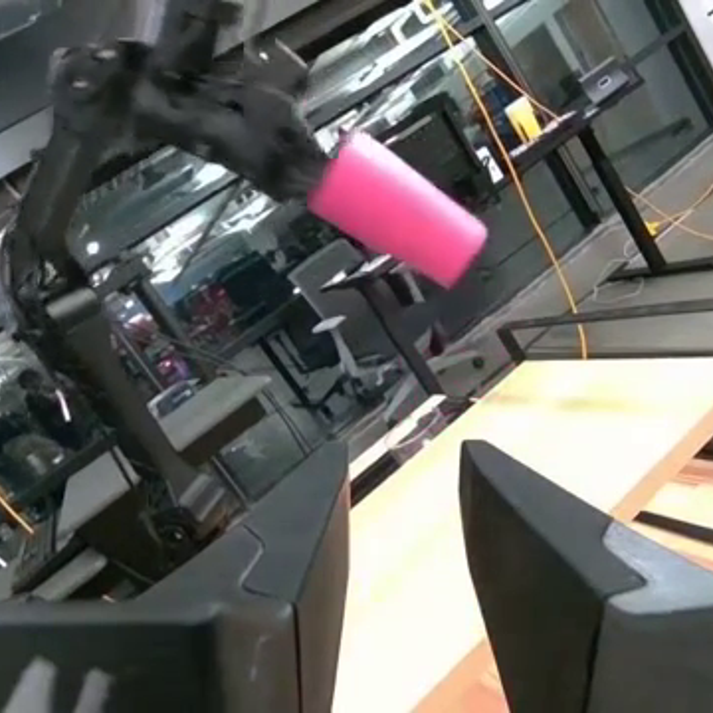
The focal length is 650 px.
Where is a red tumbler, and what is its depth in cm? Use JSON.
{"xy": [397, 206], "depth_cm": 51.8}
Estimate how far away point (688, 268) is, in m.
3.151
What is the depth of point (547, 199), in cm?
470.6
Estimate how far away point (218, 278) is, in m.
3.942
